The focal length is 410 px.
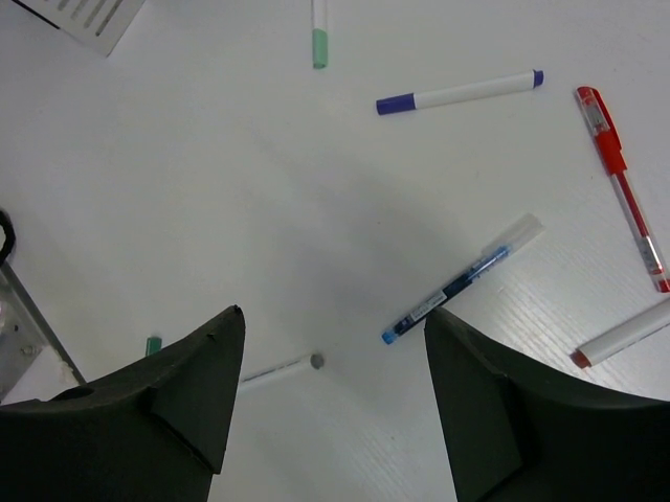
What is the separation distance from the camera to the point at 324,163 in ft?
1.131

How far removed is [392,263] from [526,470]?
25.1 cm

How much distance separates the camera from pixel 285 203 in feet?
1.155

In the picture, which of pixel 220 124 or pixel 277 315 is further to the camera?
pixel 220 124

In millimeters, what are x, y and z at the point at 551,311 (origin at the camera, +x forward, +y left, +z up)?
(284, -145, -38)

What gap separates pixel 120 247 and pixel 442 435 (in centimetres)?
33.8

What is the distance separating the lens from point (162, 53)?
40.7 centimetres

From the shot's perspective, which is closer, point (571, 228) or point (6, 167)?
point (571, 228)

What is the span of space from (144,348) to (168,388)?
342mm

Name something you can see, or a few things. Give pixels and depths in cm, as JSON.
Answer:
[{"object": "blue pen", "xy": [460, 280], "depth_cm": 29.8}, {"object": "purple marker", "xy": [460, 91], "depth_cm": 31.3}, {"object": "red pen", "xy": [623, 188], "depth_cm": 27.4}, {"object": "white pen", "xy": [277, 370], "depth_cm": 34.1}]

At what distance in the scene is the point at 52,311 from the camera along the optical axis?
16.61 inches

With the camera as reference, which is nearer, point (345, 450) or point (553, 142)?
point (553, 142)

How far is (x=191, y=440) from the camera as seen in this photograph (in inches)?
3.71

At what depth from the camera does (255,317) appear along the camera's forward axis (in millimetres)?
351

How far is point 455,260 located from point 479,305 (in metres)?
0.037

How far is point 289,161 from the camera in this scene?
1.163 feet

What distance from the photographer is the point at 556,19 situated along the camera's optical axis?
0.299m

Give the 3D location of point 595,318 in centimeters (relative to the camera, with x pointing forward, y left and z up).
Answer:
(27.5, -17.0, -4.2)
